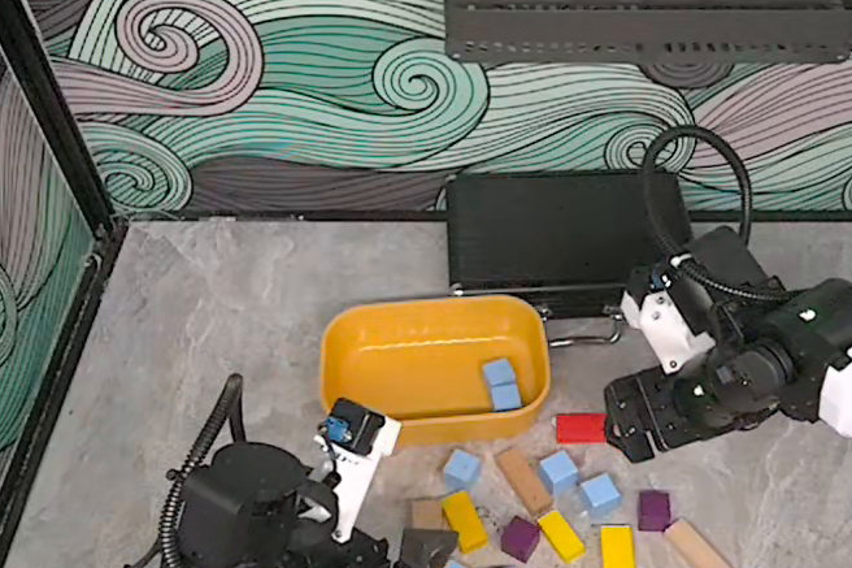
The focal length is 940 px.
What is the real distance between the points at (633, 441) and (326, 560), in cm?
25.4
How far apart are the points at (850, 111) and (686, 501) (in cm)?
53.1
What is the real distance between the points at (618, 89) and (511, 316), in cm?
31.8
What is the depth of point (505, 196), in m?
1.20
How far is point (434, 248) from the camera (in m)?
1.20
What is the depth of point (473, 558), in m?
0.94
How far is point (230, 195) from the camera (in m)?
1.26
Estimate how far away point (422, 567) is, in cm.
65.8
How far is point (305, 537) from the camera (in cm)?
61.9
